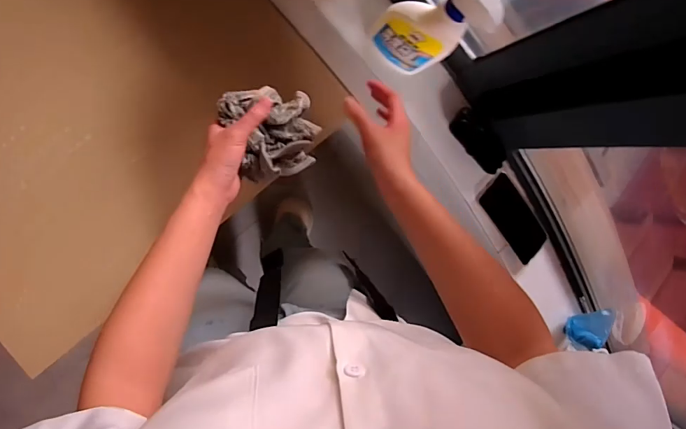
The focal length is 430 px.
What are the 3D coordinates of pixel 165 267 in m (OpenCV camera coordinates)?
(-0.155, 0.048, 0.354)

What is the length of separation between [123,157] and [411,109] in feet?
1.69

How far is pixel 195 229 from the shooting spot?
1.287ft

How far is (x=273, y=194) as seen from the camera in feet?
4.42

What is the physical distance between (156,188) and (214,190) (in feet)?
1.26

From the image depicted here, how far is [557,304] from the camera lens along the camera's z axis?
0.73 m

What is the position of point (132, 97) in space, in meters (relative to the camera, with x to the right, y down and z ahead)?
(-0.373, -0.215, 0.690)

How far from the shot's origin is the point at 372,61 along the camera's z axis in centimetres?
63.0

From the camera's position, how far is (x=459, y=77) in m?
0.65

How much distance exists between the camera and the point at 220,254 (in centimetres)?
123.5

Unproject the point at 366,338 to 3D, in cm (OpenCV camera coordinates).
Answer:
(1.8, 8.2, 28.1)

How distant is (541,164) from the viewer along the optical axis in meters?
0.69

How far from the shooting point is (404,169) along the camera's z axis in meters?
0.46

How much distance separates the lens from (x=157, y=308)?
13.14 inches
